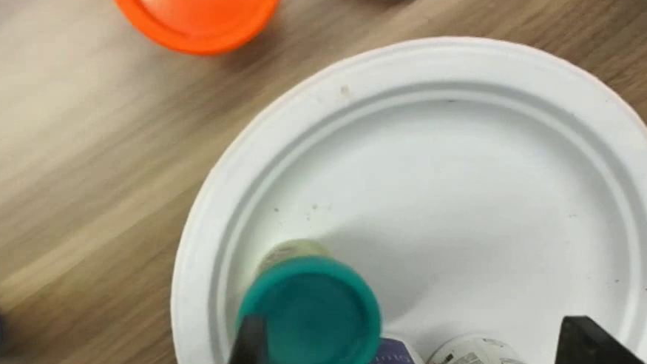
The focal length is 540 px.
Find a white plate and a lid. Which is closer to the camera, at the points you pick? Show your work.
White plate: at (452, 157), depth ≈ 22.8 cm
Lid: at (202, 21), depth ≈ 15.6 cm
Compare the depths: 15.6 < 22.8
Closer: lid
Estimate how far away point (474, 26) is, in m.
0.214
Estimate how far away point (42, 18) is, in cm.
20.0
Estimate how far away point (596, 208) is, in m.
0.238
